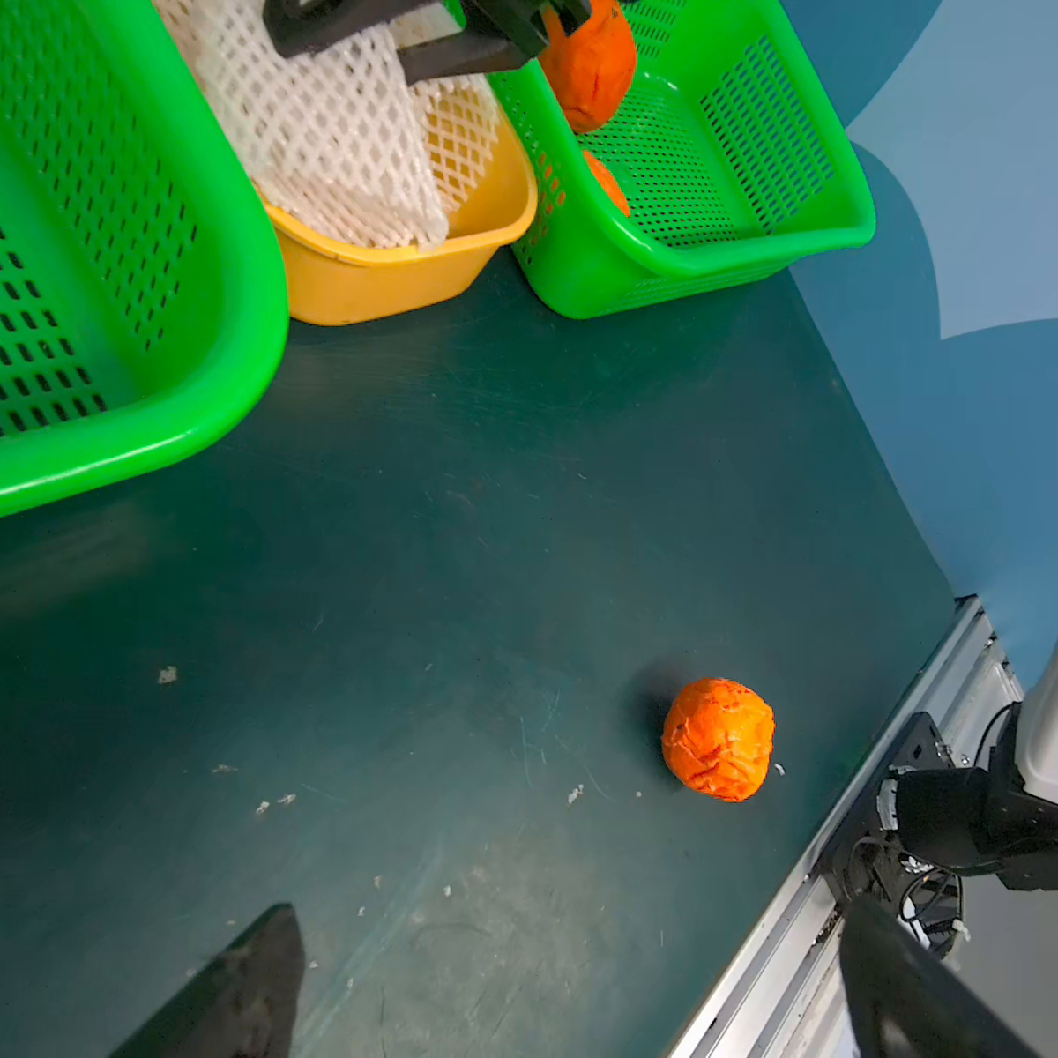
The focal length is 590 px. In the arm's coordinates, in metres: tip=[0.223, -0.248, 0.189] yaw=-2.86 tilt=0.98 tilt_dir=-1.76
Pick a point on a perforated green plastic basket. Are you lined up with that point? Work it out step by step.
Perforated green plastic basket: at (11, 270)
Spot straight below the gripper: (321, 845)
Offset right in the image ~ -0.138 m
Offset up in the image ~ 0.189 m
Image right, in the arm's axes = (cos(yaw), sin(yaw)) = (cos(-2.86), sin(-2.86)) = (-0.961, -0.278)
Image up, in the arm's axes = (-sin(yaw), cos(yaw)) = (0.278, -0.961)
Move = offset right * image right + offset up * image up = -0.138 * (-0.961, -0.278) + 0.189 * (0.278, -0.961) = (0.185, -0.143) m
New position = tip + move = (0.223, -0.248) + (0.185, -0.143) = (0.408, -0.391) m
Distance to move = sqrt(0.185**2 + (-0.143)**2) = 0.234 m
Lined up (within 0.02 m)? 0.234 >= 0.02, so no
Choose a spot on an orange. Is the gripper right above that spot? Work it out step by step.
Orange: at (716, 743)
Spot straight below the gripper: (321, 845)
Offset right in the image ~ 0.176 m
Offset up in the image ~ 0.040 m
Image right, in the arm's axes = (cos(yaw), sin(yaw)) = (cos(-2.86), sin(-2.86)) = (-0.961, -0.278)
Image up, in the arm's axes = (-sin(yaw), cos(yaw)) = (0.278, -0.961)
Move = offset right * image right + offset up * image up = 0.176 * (-0.961, -0.278) + 0.040 * (0.278, -0.961) = (-0.158, -0.087) m
New position = tip + move = (0.223, -0.248) + (-0.158, -0.087) = (0.065, -0.335) m
Distance to move = sqrt((-0.158)**2 + (-0.087)**2) = 0.180 m
Lined up (within 0.02 m)? 0.180 >= 0.02, so no
